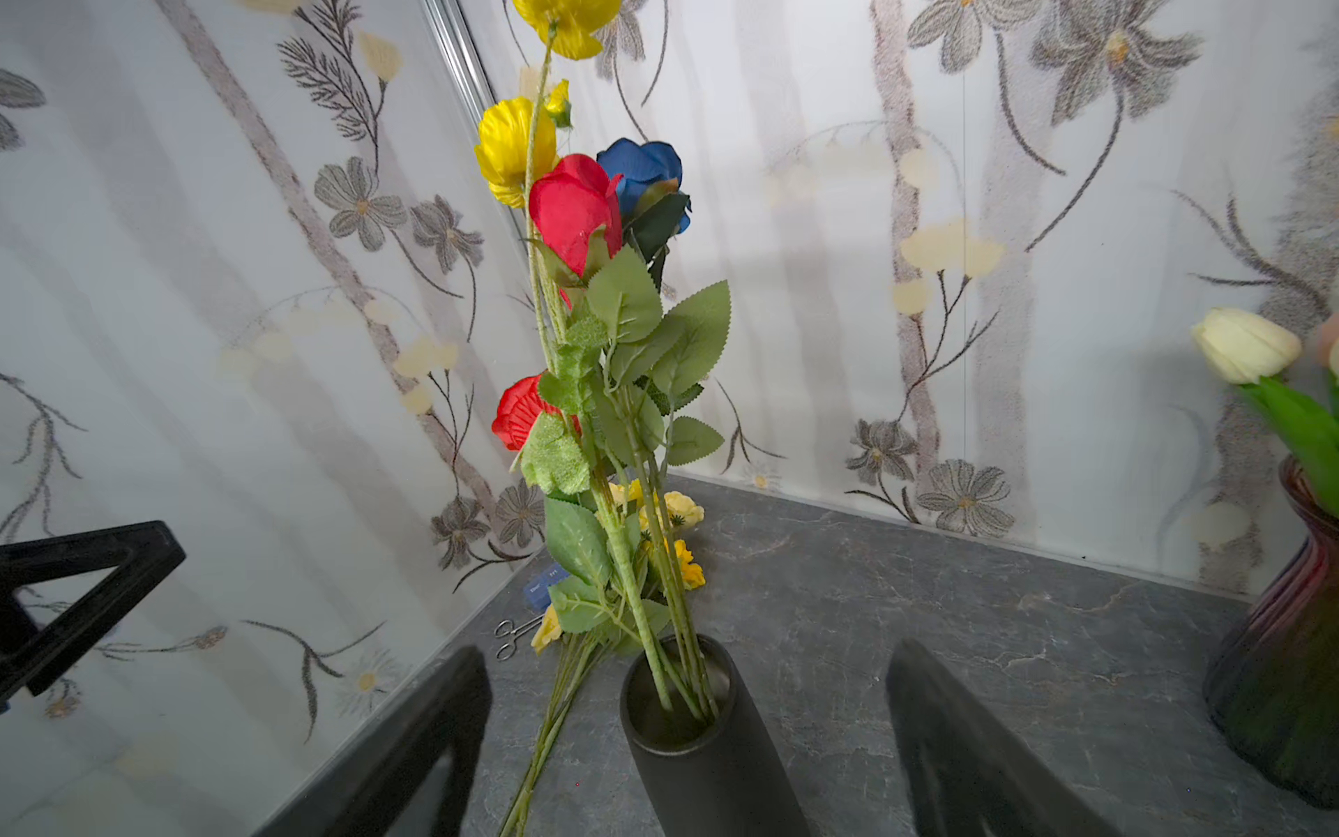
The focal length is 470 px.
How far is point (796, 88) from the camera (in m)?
0.47
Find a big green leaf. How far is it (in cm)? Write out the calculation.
Position in the image: (621, 298)
Edge pixels: (604, 267), (649, 333)
Size in pixels = sqrt((649 - 604)^2 + (333 - 267)^2) = 80 px
Physical size: about 3.7 cm
Distance from the camera = focal length * physical size / size in pixels = 470 * 3.7 / 80 = 21.7 cm
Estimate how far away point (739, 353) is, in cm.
65.3
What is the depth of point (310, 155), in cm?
55.4
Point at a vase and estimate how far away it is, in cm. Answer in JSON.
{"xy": [713, 774], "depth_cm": 25.5}
